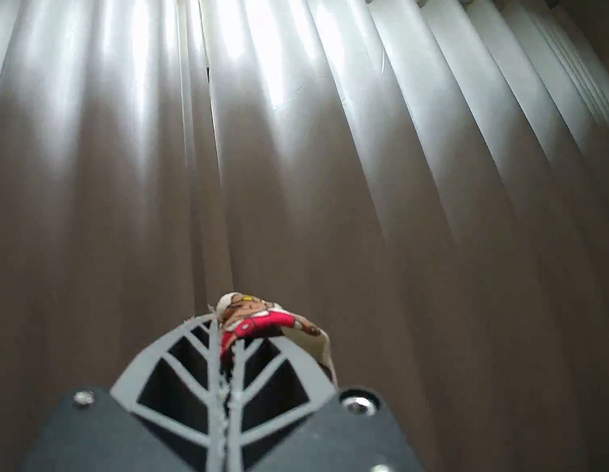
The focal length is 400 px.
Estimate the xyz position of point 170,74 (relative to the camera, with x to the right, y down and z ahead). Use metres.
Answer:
(-0.344, -0.429, 0.971)

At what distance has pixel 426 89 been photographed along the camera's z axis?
4.364ft

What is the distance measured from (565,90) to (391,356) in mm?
1317

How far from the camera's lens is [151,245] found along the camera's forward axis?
2.646ft

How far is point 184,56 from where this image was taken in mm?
1037

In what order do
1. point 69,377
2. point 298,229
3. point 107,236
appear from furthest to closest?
point 298,229
point 107,236
point 69,377

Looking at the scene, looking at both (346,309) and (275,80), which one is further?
(275,80)

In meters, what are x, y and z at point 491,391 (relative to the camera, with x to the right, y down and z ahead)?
(0.442, 0.363, 0.942)

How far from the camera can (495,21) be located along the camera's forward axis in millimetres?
1570

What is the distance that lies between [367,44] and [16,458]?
1.45m

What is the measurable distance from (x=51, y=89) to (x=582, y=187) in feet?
5.37

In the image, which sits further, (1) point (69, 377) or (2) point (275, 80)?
(2) point (275, 80)

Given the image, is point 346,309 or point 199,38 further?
point 199,38

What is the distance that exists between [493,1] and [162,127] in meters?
1.71

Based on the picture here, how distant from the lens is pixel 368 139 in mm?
1183

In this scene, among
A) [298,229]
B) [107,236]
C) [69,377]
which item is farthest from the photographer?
[298,229]

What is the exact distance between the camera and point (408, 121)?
47.63 inches

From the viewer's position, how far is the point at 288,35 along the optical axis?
47.70 inches

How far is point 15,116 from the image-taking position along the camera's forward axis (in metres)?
0.80

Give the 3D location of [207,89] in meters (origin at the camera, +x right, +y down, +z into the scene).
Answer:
(-0.253, -0.399, 1.019)

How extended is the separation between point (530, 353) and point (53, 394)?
1.08m

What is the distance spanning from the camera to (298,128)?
1091 mm

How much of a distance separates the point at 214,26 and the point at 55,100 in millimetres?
540
